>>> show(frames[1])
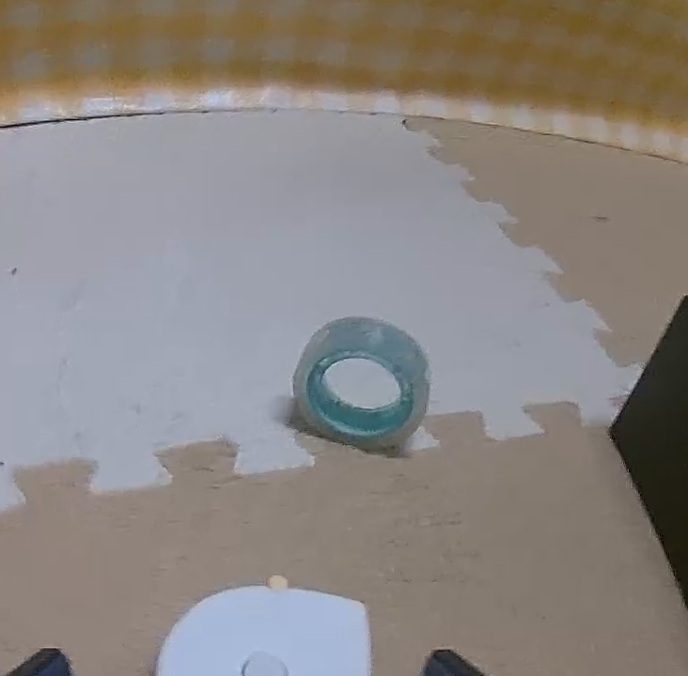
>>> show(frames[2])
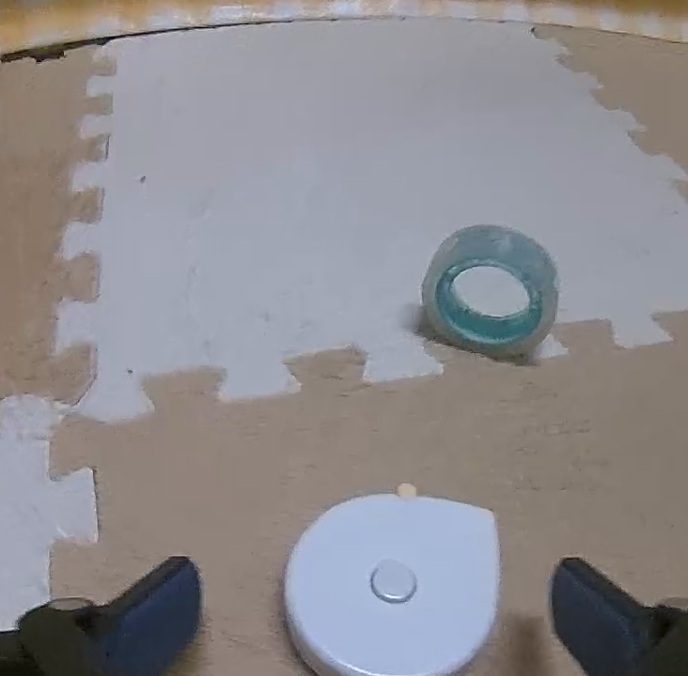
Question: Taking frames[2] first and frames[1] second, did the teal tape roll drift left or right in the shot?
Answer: left

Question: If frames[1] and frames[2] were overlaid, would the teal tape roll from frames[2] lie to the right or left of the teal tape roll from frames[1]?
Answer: right

